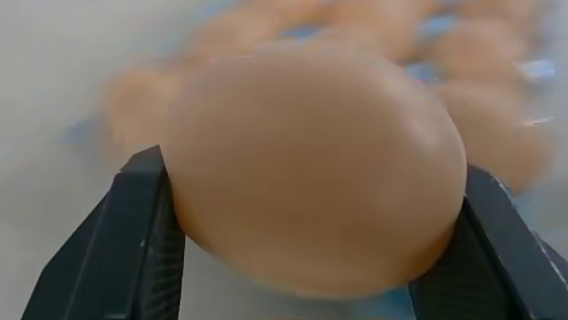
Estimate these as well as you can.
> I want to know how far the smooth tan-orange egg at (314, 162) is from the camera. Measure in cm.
7.3 centimetres
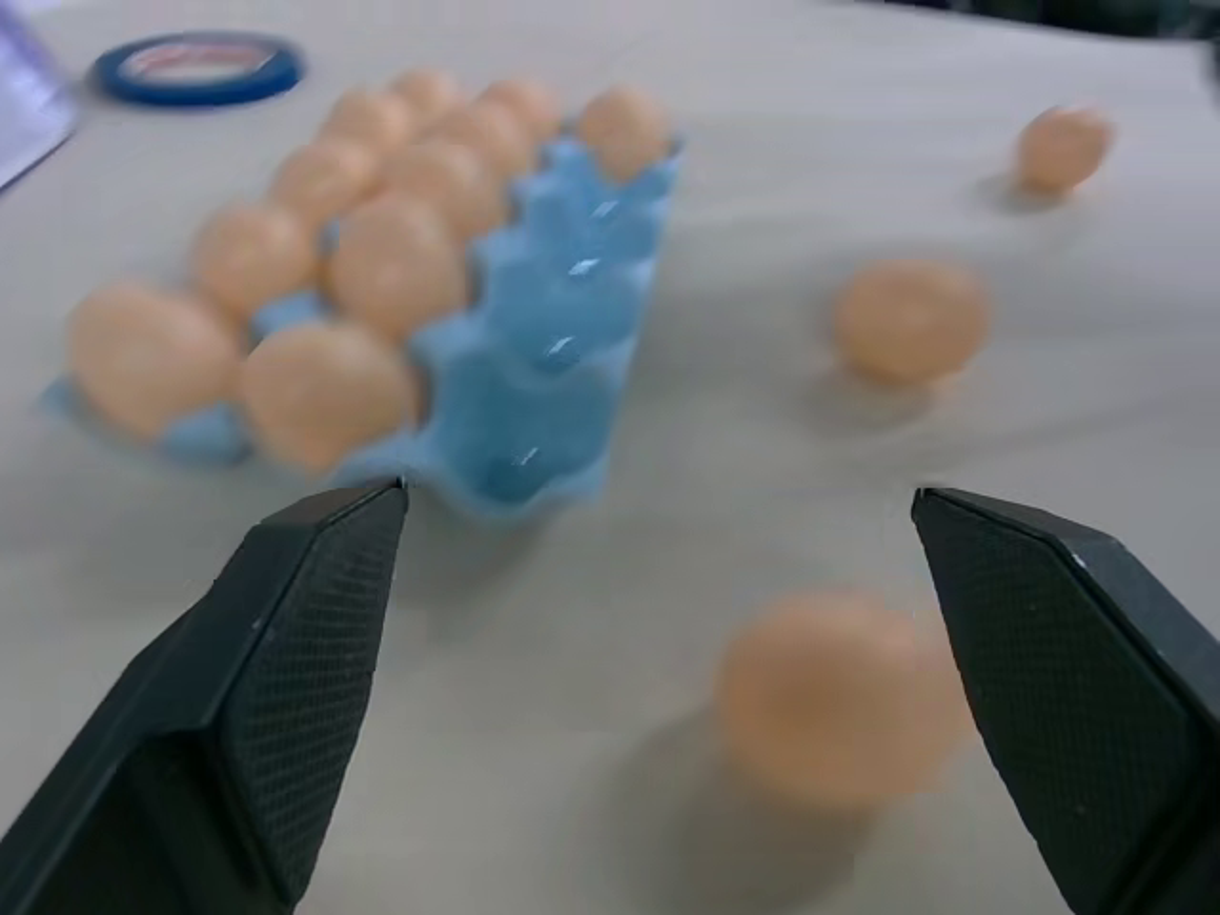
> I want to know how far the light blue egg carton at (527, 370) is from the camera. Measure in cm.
20.0 centimetres
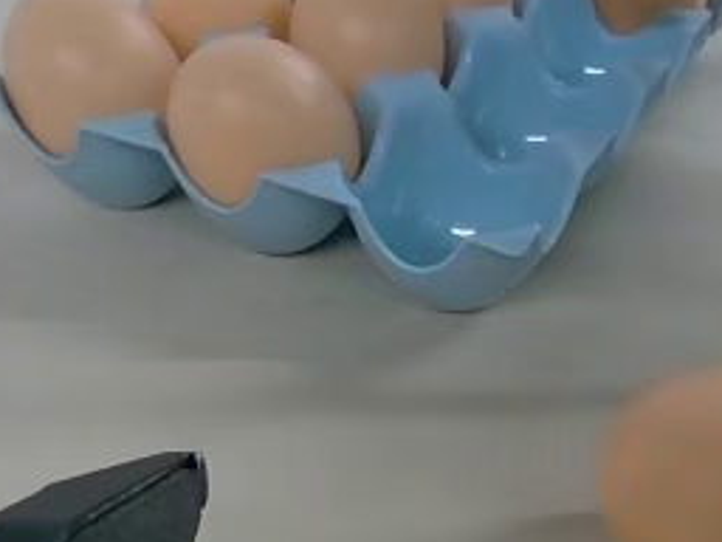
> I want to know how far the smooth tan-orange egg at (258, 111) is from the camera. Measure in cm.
22.7 centimetres
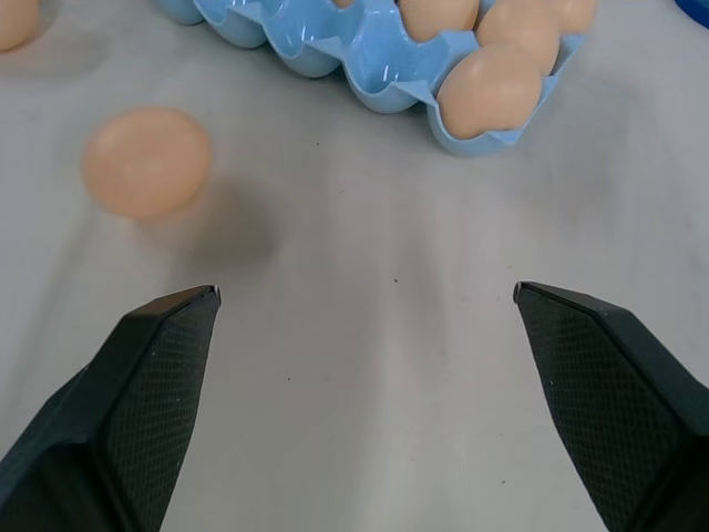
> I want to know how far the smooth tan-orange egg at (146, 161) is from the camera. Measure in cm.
16.1 centimetres
